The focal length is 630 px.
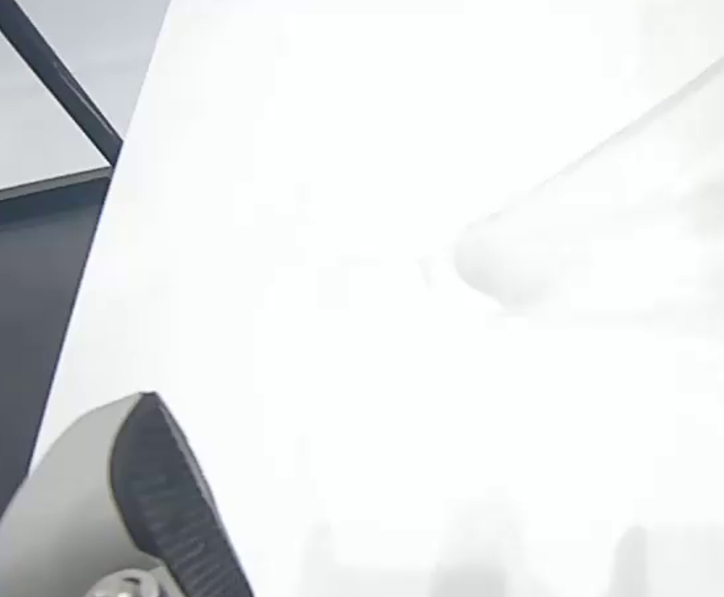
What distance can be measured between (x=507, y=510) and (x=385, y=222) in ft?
0.51

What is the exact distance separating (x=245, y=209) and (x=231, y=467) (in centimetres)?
14.2

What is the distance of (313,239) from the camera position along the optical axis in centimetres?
32.3

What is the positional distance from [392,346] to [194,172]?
0.549ft

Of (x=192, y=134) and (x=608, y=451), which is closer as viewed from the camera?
(x=608, y=451)

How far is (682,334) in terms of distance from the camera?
0.24 metres

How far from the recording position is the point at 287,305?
0.30 m

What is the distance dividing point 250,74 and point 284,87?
0.03m

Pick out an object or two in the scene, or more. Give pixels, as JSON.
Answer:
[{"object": "clear film strip", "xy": [674, 115]}]

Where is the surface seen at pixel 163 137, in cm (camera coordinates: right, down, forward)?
(-11.1, -9.0, 39.9)

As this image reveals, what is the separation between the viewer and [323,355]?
282 millimetres

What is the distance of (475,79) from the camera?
14.20 inches

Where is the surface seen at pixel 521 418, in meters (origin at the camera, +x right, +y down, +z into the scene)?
(0.062, 0.046, 0.238)

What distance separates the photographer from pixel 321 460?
25.2cm

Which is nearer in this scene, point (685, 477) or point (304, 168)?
point (685, 477)

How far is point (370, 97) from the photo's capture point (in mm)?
374

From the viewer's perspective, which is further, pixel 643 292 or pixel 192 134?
pixel 192 134

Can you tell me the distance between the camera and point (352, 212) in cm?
32.7
